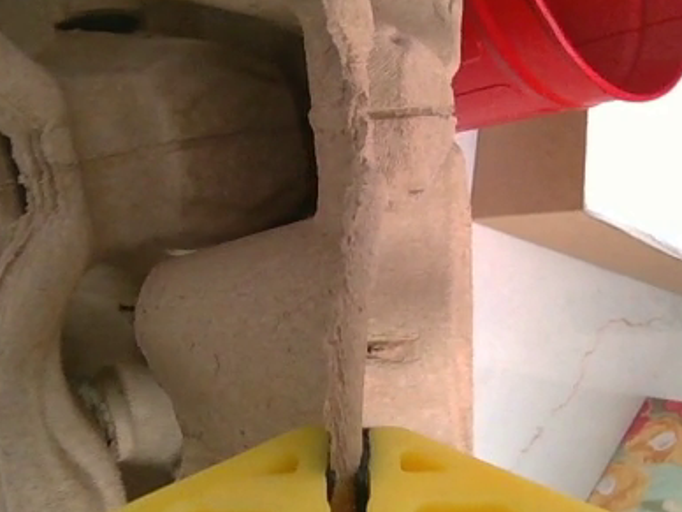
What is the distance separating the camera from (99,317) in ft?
0.486

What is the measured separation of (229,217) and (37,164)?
0.113 feet

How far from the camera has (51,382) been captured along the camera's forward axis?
0.106 meters

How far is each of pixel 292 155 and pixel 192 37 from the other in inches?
1.29

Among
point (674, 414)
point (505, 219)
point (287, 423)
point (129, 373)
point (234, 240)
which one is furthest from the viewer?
point (674, 414)

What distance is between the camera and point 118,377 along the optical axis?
153 millimetres

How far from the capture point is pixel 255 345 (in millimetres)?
103

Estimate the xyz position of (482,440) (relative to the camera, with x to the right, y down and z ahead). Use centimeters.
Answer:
(6.2, 8.1, 31.1)

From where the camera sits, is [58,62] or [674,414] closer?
[58,62]

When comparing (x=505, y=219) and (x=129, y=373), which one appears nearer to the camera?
(x=129, y=373)

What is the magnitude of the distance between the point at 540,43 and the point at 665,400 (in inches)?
11.48

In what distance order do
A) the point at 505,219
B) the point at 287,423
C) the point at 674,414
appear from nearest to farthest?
the point at 287,423 < the point at 505,219 < the point at 674,414

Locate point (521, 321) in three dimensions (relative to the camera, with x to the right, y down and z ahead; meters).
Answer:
(0.085, 0.030, 0.330)

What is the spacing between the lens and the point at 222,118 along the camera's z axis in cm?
12.6

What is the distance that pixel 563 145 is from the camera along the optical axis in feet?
0.922

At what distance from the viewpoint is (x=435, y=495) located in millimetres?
73

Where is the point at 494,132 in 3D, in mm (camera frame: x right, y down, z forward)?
(69, -55, 306)

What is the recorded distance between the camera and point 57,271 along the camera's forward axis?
0.348 feet

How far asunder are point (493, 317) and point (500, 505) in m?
0.251

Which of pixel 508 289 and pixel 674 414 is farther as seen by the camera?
pixel 674 414

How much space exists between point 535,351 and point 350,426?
0.274 meters

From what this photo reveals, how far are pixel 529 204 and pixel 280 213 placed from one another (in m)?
0.177

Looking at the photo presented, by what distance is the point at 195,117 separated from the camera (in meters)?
0.123
